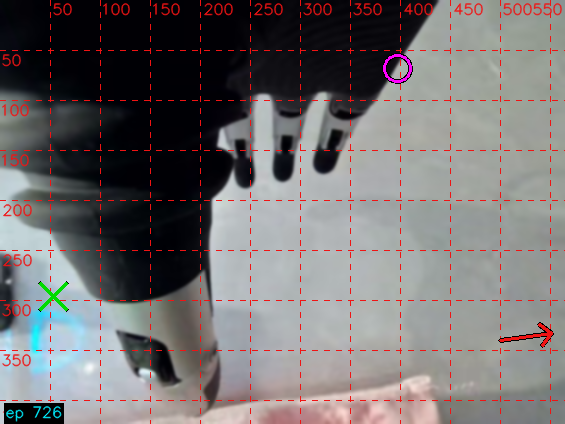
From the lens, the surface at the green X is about 24.6 centimeters away.
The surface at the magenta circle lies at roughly 31.1 centimeters from the camera.
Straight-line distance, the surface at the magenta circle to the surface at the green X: 43.3 centimeters.
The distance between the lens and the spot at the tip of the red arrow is 30.0 centimeters.
